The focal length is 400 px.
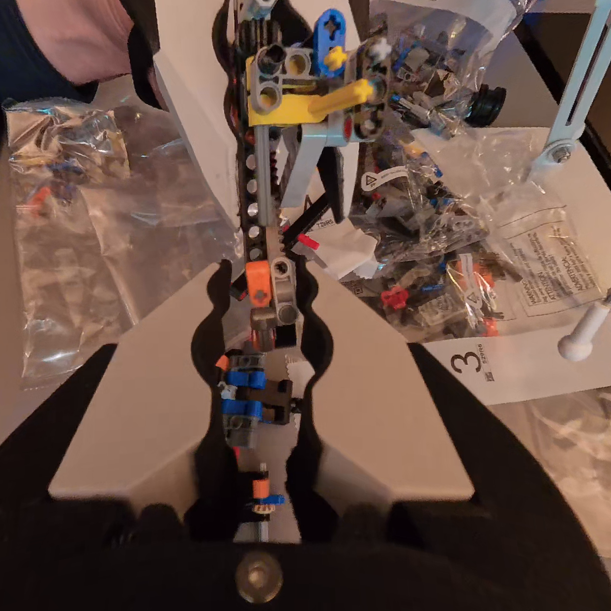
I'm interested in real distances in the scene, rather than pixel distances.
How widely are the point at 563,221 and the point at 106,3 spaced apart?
1.054 feet

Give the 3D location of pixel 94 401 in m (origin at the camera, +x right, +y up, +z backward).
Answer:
(-0.042, -0.019, -0.073)

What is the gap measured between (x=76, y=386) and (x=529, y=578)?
0.267 ft

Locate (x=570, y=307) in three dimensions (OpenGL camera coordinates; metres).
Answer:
(0.167, -0.001, -0.276)

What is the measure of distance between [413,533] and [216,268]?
0.09m

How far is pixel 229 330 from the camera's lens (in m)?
0.25

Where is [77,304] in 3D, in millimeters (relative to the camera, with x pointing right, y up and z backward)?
(-151, 1, -245)

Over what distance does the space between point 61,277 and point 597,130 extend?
1.568ft

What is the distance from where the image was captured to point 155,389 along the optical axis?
0.254ft

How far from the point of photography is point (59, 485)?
0.06 m

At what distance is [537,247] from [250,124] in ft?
0.81

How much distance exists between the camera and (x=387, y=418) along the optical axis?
78mm

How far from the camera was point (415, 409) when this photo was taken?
0.08 m

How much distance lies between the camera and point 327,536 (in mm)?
211

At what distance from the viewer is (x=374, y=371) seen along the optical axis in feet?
0.29

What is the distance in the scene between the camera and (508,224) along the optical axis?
301 millimetres

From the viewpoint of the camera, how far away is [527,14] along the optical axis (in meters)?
0.47
